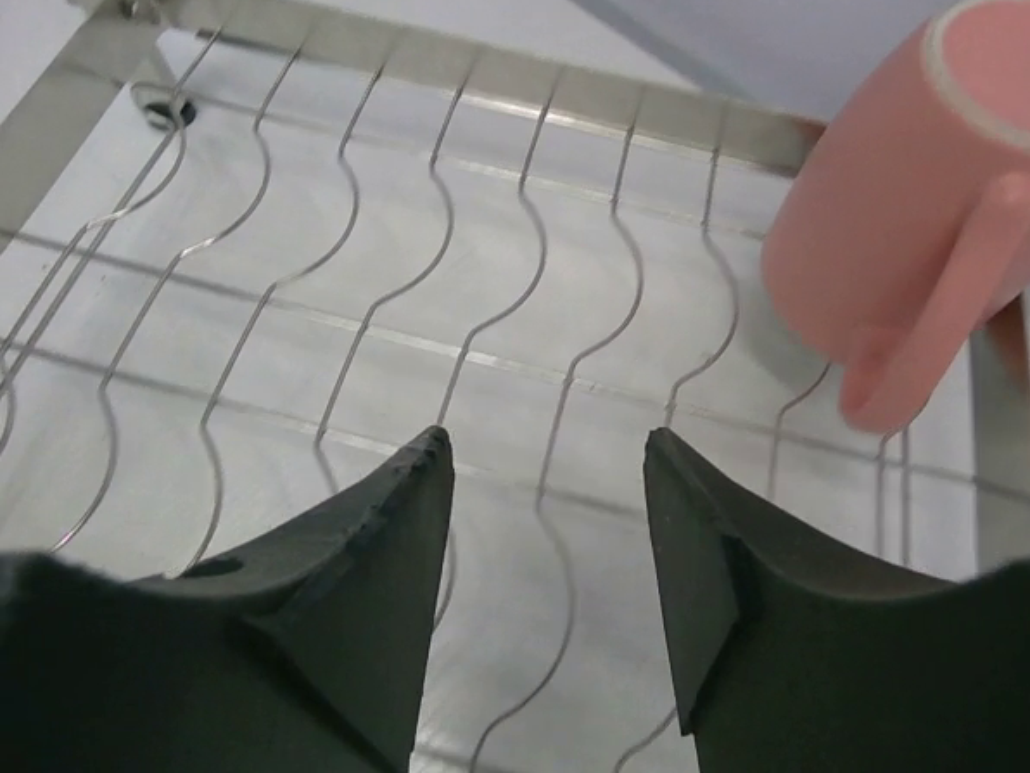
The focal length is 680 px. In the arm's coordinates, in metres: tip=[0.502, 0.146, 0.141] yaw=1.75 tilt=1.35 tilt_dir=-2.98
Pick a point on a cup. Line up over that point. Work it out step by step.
Cup: at (958, 168)
Spot straight below the gripper: (530, 552)
Error right in the image ≈ 0.106 m
Error up in the image ≈ 0.073 m
Image right, in the arm's axes = (cos(yaw), sin(yaw)) = (cos(1.75), sin(1.75)) = (-0.178, 0.984)
Image up, in the arm's axes = (-sin(yaw), cos(yaw)) = (-0.984, -0.178)
Move = error right · image right + error up · image up = 0.106 · (-0.178, 0.984) + 0.073 · (-0.984, -0.178) = (-0.091, 0.091) m
Target = tip + move = (0.502, 0.146) + (-0.091, 0.091) = (0.411, 0.237) m
Distance to move = √((-0.091)² + 0.091²) = 0.129 m
Lined up to begin with (within 0.02 m)? 0.129 ≥ 0.02, so no
